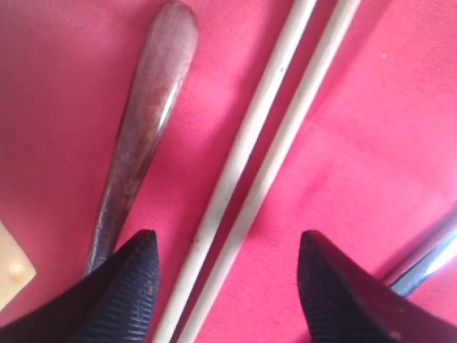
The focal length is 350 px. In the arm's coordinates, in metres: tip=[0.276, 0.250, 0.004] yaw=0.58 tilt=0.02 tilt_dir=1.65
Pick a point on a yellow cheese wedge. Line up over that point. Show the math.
Yellow cheese wedge: pixel (18, 271)
Going straight down, the gripper lands at: (230, 236)
Error right in the picture ≈ -0.078 m
Error up in the picture ≈ -0.013 m
Picture right, in the arm's axes = (cos(yaw), sin(yaw)) = (cos(0.58), sin(0.58)) = (0.836, 0.548)
Picture up, in the arm's axes = (-sin(yaw), cos(yaw)) = (-0.548, 0.836)
Move = error right × picture right + error up × picture up = -0.078 × (0.836, 0.548) + (-0.013) × (-0.548, 0.836) = (-0.058, -0.054) m
New position = tip + move = (0.276, 0.250) + (-0.058, -0.054) = (0.218, 0.196) m
Distance to move = √((-0.058)² + (-0.054)²) = 0.079 m
Lined up already (within 0.02 m)? 0.079 ≥ 0.02, so no
